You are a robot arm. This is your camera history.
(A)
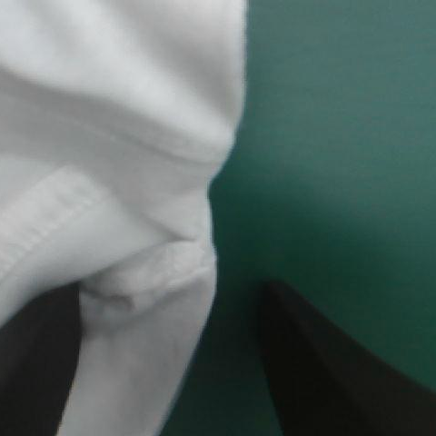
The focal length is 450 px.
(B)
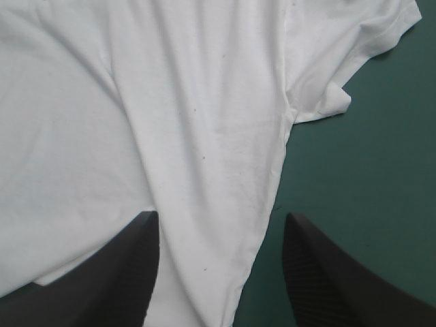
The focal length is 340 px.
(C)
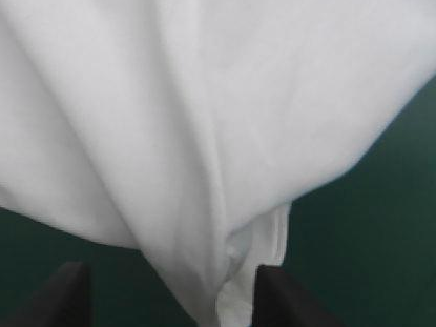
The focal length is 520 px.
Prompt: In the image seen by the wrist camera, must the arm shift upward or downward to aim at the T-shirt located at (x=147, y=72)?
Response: Up.

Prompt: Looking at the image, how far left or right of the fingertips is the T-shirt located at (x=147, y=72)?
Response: 0.7 cm left.

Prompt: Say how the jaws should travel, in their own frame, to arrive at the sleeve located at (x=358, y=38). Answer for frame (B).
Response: 15.1 cm right, 5.4 cm up and 28.7 cm forward.

